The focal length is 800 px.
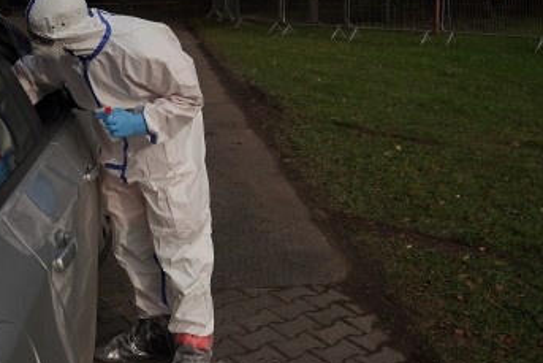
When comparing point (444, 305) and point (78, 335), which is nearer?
point (78, 335)

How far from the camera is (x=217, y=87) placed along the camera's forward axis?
11.6m

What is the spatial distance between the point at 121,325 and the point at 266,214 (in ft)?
6.25

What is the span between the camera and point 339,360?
3.61 meters

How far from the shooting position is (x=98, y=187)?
3.29 m

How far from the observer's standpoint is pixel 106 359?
3.50 meters

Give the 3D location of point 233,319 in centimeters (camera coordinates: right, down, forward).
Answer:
(-19, 68, 398)

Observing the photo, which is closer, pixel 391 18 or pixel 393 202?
pixel 393 202

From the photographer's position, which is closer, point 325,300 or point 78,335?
point 78,335

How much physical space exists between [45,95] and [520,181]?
13.7 ft

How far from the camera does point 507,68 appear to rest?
41.0ft

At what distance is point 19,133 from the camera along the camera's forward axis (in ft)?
8.91

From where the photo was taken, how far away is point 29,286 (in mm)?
1826

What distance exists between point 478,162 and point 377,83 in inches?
178

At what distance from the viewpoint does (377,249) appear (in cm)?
485

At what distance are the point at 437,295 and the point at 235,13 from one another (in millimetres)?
19774

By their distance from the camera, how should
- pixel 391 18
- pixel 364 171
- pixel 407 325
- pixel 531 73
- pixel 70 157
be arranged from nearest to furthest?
1. pixel 70 157
2. pixel 407 325
3. pixel 364 171
4. pixel 531 73
5. pixel 391 18

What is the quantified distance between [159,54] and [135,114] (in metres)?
0.25

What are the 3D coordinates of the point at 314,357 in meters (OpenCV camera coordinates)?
(0.19, 0.78, 3.63)

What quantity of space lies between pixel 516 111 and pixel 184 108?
22.2ft

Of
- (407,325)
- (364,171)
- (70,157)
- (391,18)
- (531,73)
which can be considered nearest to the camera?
(70,157)

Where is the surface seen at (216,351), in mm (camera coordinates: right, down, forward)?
(-255, 770, 3679)

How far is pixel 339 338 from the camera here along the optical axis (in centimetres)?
381
